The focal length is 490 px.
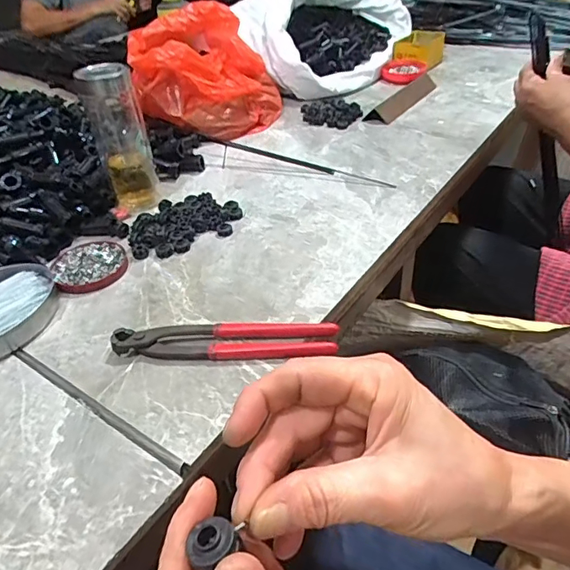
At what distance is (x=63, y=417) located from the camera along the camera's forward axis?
407 mm

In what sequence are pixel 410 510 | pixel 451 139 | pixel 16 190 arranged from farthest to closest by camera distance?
pixel 451 139 > pixel 16 190 > pixel 410 510

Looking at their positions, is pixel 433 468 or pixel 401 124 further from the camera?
pixel 401 124

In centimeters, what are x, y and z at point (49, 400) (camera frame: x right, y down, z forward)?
(-19.8, 9.7, 42.1)

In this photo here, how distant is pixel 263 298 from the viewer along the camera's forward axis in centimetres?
50.0

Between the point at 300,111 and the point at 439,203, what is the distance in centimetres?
35.7

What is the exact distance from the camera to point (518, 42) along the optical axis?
3.451 ft

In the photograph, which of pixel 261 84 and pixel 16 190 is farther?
pixel 261 84

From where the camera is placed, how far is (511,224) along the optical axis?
36.33 inches

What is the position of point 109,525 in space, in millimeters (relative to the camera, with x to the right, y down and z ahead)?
(-116, 160, 334)

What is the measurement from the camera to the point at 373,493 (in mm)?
201

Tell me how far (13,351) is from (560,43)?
1.147m

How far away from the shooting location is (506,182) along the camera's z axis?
93.9cm

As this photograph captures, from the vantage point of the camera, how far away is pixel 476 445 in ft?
0.712

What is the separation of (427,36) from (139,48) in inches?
22.61

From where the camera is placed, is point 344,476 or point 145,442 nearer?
point 344,476

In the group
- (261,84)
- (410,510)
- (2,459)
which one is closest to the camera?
(410,510)

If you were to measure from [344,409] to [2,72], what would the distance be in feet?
4.298

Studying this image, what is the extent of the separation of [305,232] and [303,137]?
0.939 feet

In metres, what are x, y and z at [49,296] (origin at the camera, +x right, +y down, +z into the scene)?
(-0.243, 0.011, 0.514)

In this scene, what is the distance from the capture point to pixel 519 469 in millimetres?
230

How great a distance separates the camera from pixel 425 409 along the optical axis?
217mm

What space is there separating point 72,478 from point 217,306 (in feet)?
0.646
